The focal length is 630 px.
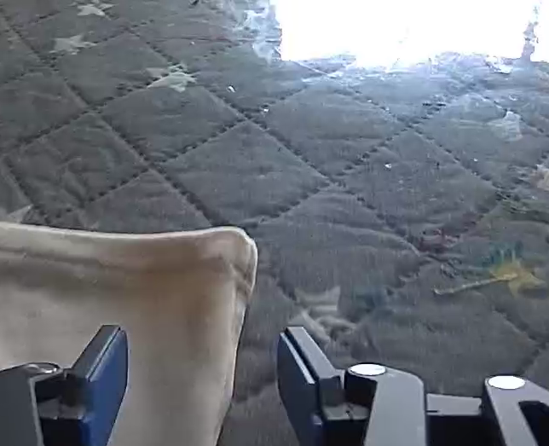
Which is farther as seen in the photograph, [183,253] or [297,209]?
[297,209]

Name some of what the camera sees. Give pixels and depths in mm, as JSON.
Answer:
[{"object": "quilted table cover", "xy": [456, 153], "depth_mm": 270}]

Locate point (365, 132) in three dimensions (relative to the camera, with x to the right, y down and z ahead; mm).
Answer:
(41, -40, 278)

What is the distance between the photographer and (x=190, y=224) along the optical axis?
0.24 metres

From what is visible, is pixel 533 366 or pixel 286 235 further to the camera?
pixel 286 235

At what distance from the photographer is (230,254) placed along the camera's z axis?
0.20 metres

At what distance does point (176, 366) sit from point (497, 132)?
7.33 inches

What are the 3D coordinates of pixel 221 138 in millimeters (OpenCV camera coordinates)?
(-23, -37, 275)

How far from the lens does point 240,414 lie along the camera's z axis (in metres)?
0.18

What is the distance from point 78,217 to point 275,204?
0.254 feet

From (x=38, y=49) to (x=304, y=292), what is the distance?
219mm

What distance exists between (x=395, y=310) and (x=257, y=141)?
103 mm

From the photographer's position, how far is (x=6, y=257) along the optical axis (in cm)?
21.2

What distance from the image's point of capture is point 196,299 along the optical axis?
19.5cm

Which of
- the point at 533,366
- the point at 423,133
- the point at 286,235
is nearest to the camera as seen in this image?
the point at 533,366

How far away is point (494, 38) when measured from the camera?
0.34m

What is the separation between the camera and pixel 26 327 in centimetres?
19.0

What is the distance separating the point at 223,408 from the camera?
174 millimetres
